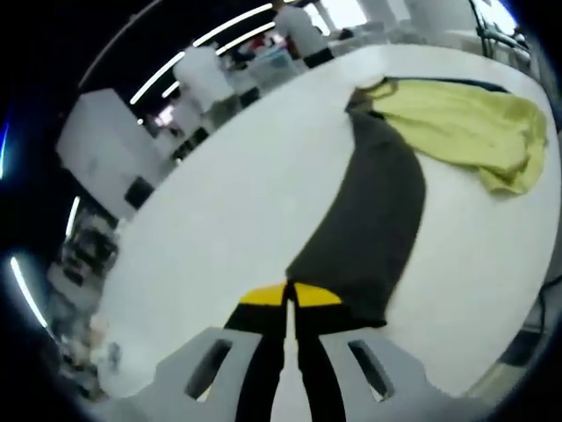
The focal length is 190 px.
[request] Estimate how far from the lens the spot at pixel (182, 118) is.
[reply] Maybe 1823 mm.
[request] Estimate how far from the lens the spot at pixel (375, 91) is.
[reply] Maybe 350 mm.
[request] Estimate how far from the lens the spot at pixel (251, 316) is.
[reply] Maybe 73 mm.
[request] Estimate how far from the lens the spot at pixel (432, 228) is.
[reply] Maybe 145 mm.
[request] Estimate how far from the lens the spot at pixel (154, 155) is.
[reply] Maybe 2259 mm.
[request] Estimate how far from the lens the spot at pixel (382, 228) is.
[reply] Maybe 169 mm.
